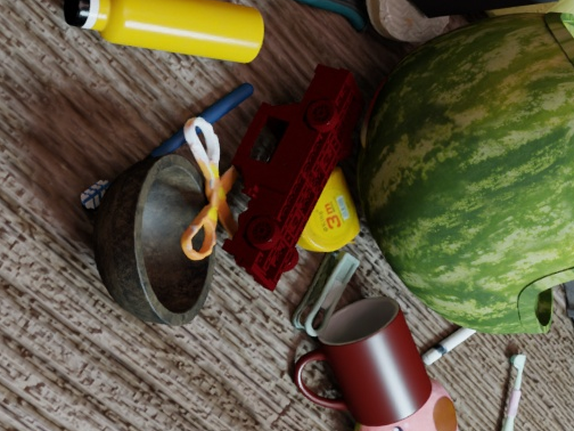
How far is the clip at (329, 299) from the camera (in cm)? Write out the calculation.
Edge pixels: (346, 251), (302, 331)
True span parallel to the image plane ≈ 7.6 cm
Span in the image = √((346 - 302)² + (331 - 251)²) = 91 px
Focal length ≈ 1050 px
Distance = focal length × true span / span in the image = 1050 × 7.6 / 91 = 87.7 cm
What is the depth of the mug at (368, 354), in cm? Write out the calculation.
Edge pixels: (350, 304), (400, 421)
True span parallel to the image plane ≈ 10.7 cm
Span in the image = √((400 - 350)² + (421 - 304)²) = 127 px
Distance = focal length × true span / span in the image = 1050 × 10.7 / 127 = 88.5 cm
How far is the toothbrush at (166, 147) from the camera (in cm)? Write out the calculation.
Edge pixels: (81, 206), (250, 84)
True span parallel to the image plane ≈ 15.7 cm
Span in the image = √((250 - 81)² + (206 - 84)²) = 208 px
Distance = focal length × true span / span in the image = 1050 × 15.7 / 208 = 79.3 cm
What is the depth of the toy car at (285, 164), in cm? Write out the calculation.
Edge pixels: (339, 68), (241, 267)
True span parallel to the image plane ≈ 17.0 cm
Span in the image = √((339 - 241)² + (267 - 68)²) = 222 px
Distance = focal length × true span / span in the image = 1050 × 17.0 / 222 = 80.4 cm
